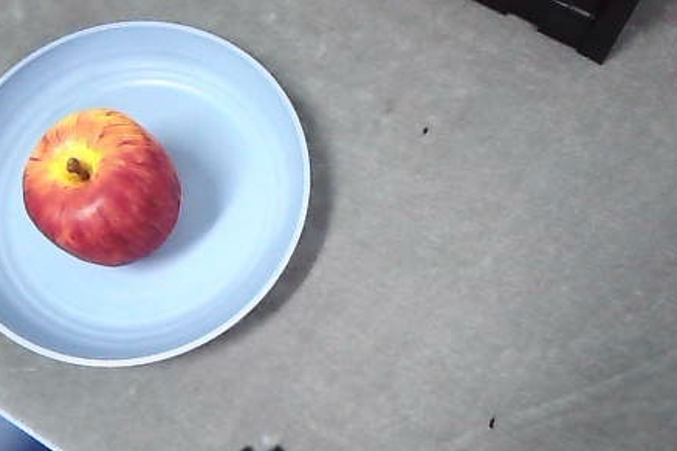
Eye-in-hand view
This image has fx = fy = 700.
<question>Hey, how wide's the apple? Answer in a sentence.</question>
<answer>To fit around the apple, the fingers should spread 2.9 inches.</answer>
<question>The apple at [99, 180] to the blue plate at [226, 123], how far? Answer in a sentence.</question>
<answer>As the crow flies, the apple at [99, 180] to the blue plate at [226, 123] is 3.9 inches.</answer>
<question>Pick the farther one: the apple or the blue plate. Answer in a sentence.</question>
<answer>Of the apple and the blue plate, the camera is farther from the blue plate.</answer>
